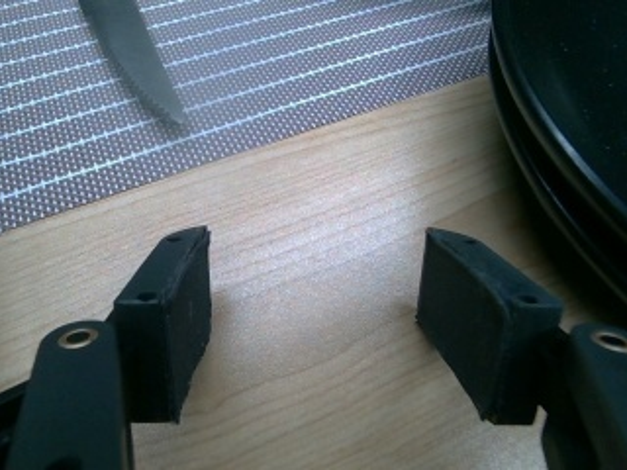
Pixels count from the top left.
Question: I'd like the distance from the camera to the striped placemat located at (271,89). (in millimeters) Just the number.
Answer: 149

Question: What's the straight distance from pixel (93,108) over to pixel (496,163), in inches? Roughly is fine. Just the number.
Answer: 5

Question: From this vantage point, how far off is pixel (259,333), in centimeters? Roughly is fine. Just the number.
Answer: 11

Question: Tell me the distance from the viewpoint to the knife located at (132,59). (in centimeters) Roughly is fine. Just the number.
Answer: 15

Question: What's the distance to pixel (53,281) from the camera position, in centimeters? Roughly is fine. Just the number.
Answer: 11

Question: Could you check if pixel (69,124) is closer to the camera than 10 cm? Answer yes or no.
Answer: No.

